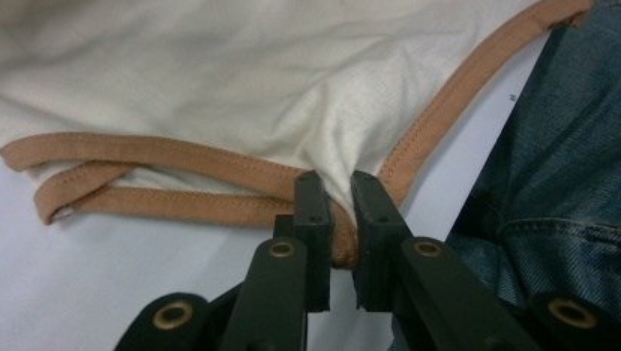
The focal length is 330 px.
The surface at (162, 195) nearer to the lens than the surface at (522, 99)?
Yes.
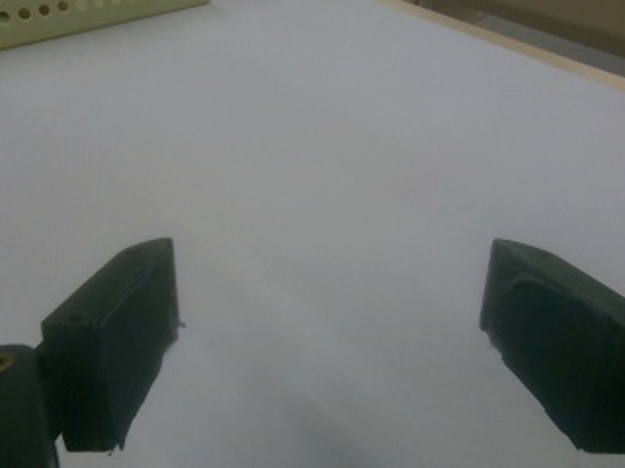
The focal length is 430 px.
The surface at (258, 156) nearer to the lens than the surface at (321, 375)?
No.
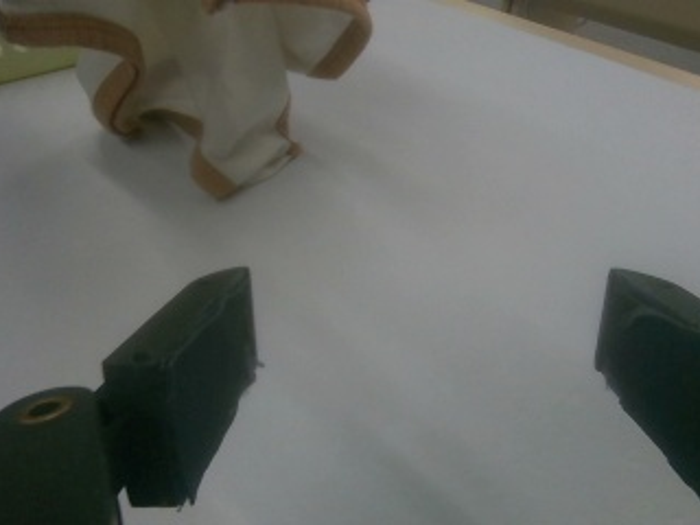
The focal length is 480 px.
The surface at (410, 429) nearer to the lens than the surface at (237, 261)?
Yes.
